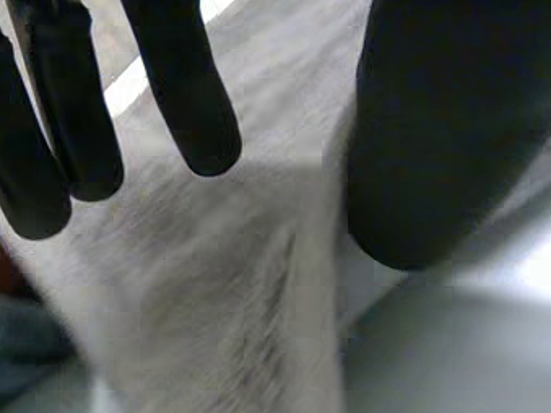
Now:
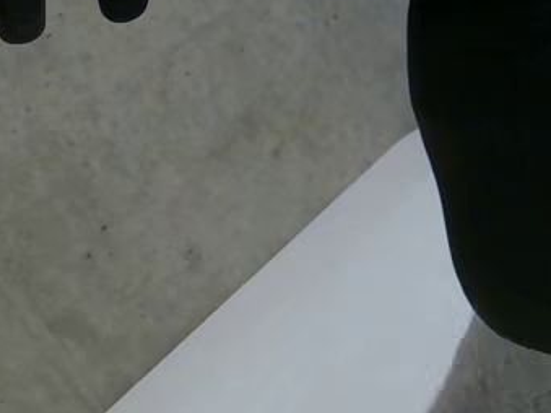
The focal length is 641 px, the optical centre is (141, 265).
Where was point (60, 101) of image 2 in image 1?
out of view
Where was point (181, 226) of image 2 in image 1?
out of view
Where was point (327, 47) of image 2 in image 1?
out of view
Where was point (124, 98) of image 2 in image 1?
out of view
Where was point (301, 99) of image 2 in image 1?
out of view
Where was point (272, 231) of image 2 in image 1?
out of view
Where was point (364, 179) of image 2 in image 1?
out of view
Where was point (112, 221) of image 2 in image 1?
out of view
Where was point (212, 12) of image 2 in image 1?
out of view
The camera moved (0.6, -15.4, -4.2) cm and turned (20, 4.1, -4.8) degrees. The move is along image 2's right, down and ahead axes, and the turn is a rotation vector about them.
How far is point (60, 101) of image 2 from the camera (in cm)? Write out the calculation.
Same point in image 1: out of view, so can't triangulate
Depth by eye ≈ 75.4 cm
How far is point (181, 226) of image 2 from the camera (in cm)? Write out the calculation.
Same point in image 1: out of view, so can't triangulate
Depth by eye ≈ 80.3 cm
